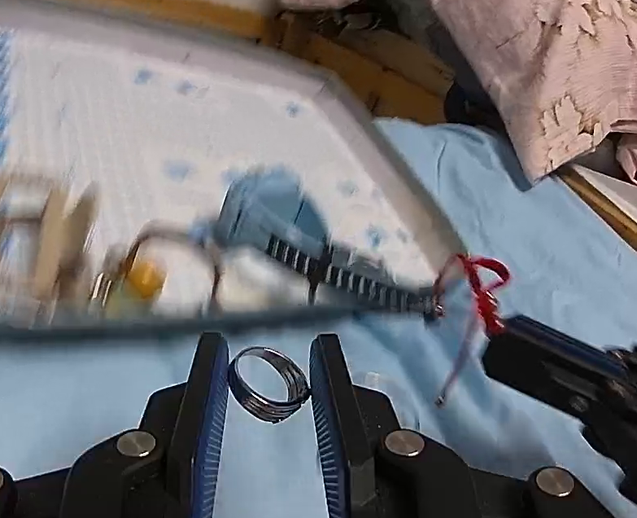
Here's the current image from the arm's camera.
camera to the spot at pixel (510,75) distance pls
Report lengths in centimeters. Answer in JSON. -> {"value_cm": 57.3}
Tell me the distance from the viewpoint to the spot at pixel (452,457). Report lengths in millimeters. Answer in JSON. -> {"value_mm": 77}
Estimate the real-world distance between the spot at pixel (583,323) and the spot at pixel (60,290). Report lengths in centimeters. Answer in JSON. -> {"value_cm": 34.5}
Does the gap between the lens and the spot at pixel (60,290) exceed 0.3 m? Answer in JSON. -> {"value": false}
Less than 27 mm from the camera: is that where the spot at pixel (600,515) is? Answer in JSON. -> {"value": false}
